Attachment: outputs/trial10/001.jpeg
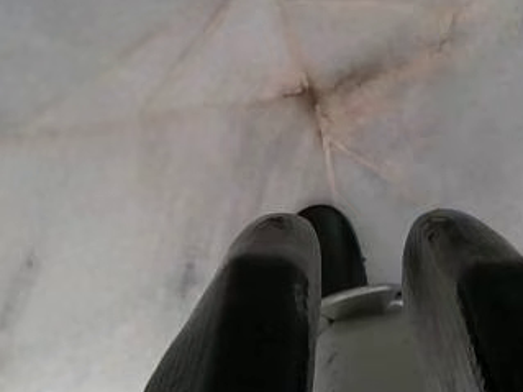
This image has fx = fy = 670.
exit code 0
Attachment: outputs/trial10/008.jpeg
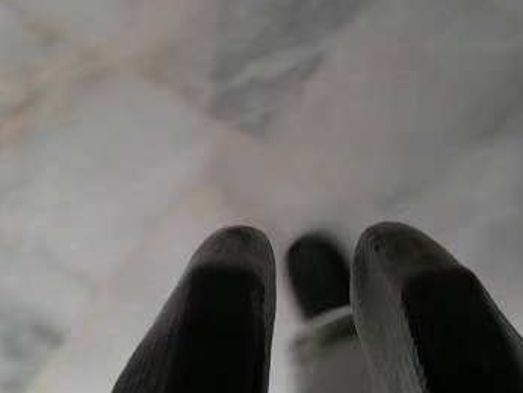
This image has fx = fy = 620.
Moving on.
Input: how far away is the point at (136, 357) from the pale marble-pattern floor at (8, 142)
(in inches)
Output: About 28.5 inches apart.
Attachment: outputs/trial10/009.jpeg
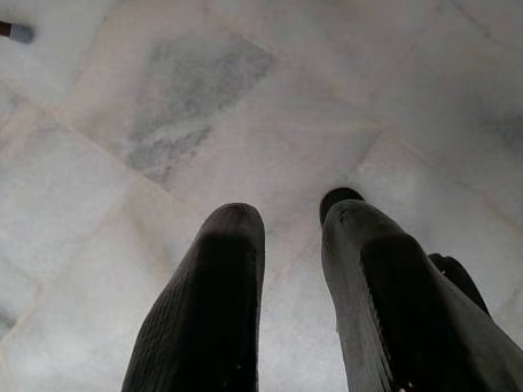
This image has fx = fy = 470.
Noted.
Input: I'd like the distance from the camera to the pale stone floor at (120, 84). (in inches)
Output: Its depth is about 27.9 inches.
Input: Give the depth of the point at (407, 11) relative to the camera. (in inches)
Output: The depth is 25.9 inches.
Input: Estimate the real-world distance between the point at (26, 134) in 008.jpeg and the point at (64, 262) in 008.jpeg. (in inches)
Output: ~6.1 inches
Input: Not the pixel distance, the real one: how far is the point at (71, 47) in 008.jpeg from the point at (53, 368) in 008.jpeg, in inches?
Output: approx 14.7 inches
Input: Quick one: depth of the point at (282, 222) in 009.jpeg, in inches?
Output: The camera is 26.8 inches from the point at (282, 222) in 009.jpeg.
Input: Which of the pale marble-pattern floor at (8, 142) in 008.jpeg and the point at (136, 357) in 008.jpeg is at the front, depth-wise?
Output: the point at (136, 357) in 008.jpeg
